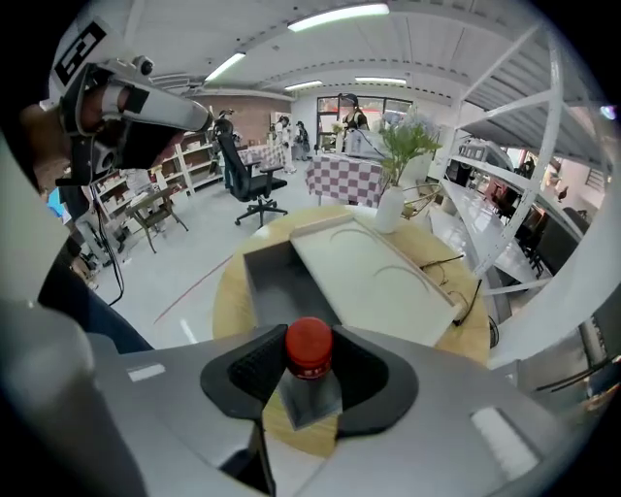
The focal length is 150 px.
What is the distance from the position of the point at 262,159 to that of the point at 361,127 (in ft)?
5.325

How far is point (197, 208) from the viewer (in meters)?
2.177

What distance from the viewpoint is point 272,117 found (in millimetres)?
3952

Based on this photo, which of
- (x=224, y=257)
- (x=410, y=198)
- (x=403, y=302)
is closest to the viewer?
(x=403, y=302)

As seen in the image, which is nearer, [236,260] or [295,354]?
[295,354]

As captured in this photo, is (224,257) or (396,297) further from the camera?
(224,257)

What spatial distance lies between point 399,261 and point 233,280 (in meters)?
0.293

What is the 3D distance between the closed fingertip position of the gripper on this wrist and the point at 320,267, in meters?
0.102

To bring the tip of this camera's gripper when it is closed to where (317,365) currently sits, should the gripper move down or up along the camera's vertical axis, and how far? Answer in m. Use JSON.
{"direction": "down", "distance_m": 0.020}

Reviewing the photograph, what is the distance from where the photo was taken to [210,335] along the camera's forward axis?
800 mm

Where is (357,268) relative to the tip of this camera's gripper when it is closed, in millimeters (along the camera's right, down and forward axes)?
(72, -30, 90)

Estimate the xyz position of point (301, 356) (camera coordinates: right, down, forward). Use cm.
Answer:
(-0.6, 6.7, 8.1)

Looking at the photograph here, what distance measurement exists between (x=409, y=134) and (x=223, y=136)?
141.2 cm

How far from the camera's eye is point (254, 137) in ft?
13.030

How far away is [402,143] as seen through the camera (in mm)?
256

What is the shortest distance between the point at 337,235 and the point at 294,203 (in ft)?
6.792

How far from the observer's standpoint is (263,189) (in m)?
1.440

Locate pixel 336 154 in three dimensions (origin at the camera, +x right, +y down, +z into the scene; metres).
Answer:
(0.249, -0.934, 1.249)

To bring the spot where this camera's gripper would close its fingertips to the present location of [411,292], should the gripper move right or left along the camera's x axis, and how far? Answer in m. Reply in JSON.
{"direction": "right", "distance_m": 0.136}

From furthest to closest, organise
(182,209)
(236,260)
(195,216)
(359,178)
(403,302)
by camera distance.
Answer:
(182,209) > (195,216) > (359,178) > (236,260) > (403,302)

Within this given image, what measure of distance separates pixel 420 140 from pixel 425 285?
0.302 metres

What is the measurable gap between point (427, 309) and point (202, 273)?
1.545 m

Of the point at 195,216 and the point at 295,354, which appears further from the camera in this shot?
the point at 195,216

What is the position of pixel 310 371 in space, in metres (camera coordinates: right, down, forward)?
(0.000, 0.078, 0.080)

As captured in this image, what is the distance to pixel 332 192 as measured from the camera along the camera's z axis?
1.290 meters

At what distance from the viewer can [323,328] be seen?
0.093 metres

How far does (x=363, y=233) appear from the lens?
9.92 inches
